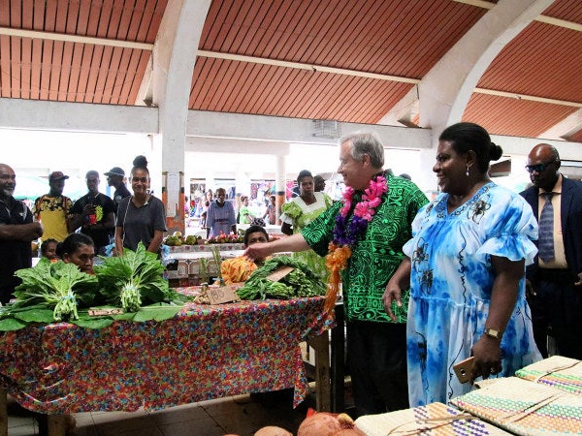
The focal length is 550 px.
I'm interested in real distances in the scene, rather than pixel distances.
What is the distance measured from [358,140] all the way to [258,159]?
16.6 meters

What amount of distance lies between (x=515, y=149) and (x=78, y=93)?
1140cm

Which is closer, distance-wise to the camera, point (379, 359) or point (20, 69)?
point (379, 359)

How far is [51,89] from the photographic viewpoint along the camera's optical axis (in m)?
10.2

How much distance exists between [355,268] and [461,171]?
0.91 meters

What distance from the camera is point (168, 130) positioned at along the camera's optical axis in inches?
386

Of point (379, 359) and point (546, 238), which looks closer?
point (379, 359)

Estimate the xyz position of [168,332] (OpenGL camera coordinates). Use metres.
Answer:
(-0.68, -0.63, -3.00)

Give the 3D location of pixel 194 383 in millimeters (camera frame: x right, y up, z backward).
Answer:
(-553, -948, -3119)

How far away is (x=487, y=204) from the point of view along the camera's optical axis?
2.23m

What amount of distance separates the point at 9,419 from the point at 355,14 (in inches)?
358

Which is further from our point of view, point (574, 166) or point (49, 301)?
point (574, 166)

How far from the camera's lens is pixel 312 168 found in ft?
59.9

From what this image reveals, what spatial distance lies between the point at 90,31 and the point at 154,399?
8.06 m

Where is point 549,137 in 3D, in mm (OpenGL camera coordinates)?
(7705, 2415, -16385)

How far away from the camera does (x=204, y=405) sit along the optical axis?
14.1ft

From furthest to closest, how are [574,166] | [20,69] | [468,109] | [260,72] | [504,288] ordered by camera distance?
[574,166] > [468,109] > [260,72] > [20,69] > [504,288]

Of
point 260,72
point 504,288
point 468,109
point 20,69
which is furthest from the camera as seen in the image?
point 468,109

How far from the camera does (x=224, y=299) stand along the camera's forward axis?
3242 mm

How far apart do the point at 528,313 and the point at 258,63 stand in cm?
963

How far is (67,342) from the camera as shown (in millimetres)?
2788

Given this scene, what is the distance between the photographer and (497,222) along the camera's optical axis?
2167 millimetres

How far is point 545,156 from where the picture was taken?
12.2 ft
